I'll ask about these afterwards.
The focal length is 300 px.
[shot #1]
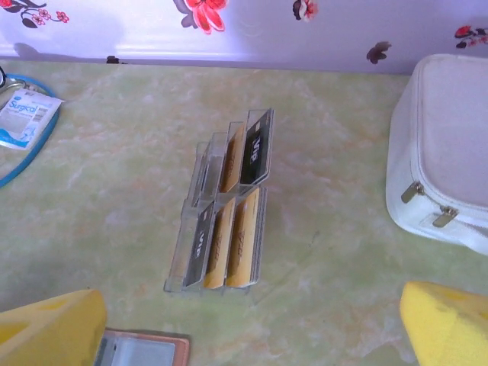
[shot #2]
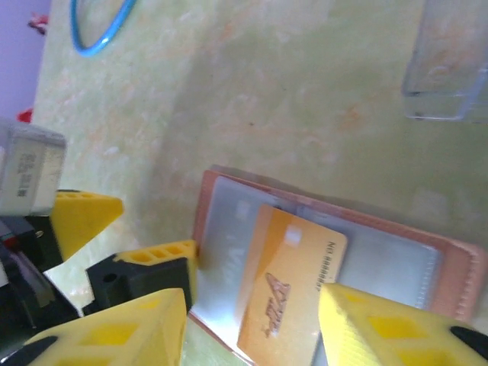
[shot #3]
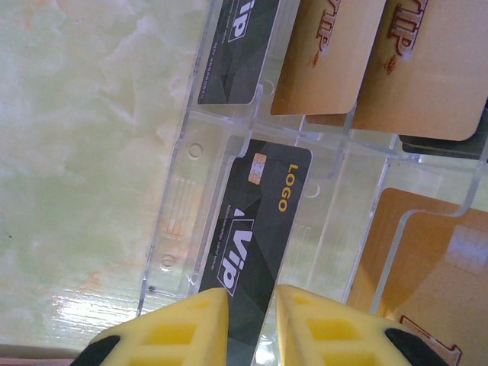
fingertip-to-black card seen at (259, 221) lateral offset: right: 0.3 centimeters
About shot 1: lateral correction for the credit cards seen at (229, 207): left: 1.9 centimeters
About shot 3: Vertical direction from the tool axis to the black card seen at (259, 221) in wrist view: up
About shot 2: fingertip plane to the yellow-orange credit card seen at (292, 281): 5.8 centimeters
